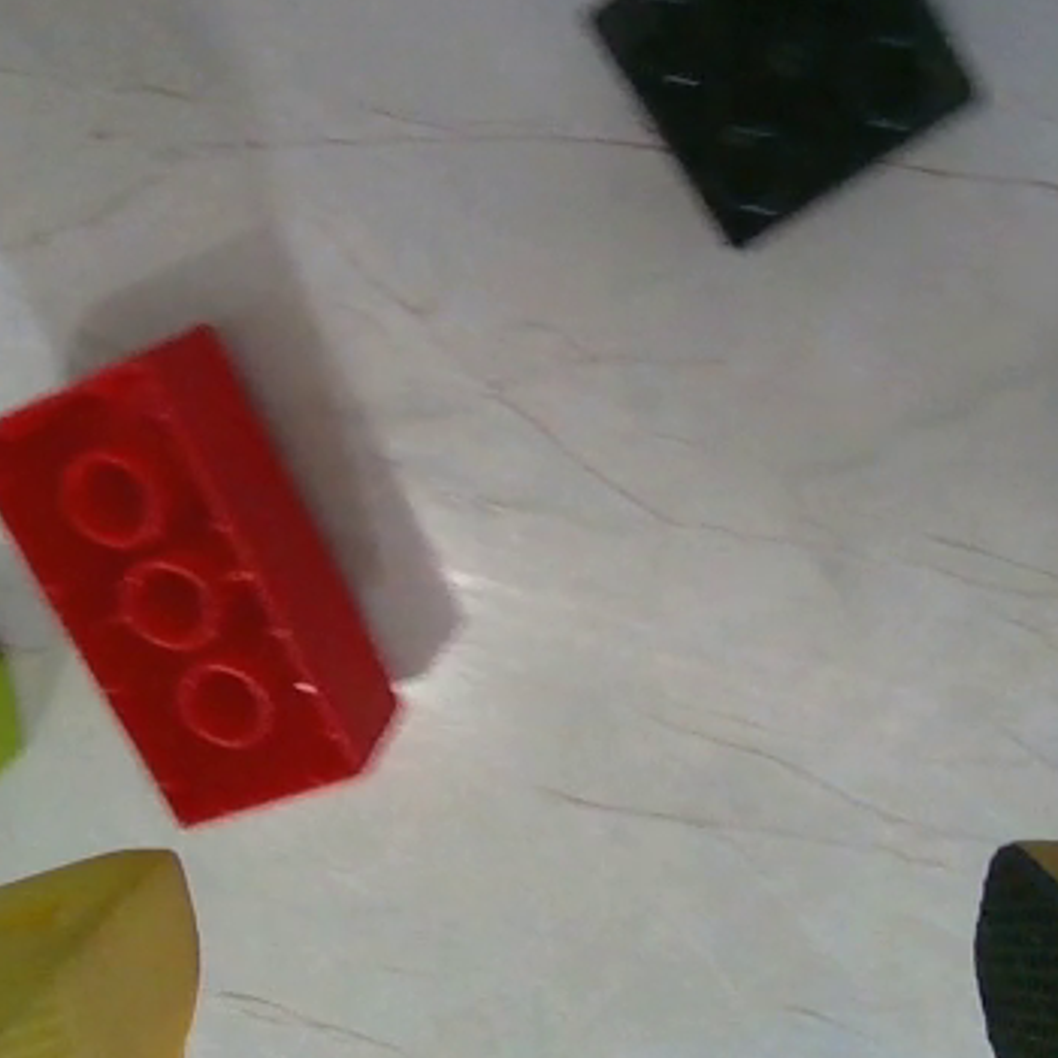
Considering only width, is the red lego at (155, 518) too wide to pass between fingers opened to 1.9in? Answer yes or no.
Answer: No
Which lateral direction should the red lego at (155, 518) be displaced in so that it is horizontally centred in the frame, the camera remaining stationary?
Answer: Right
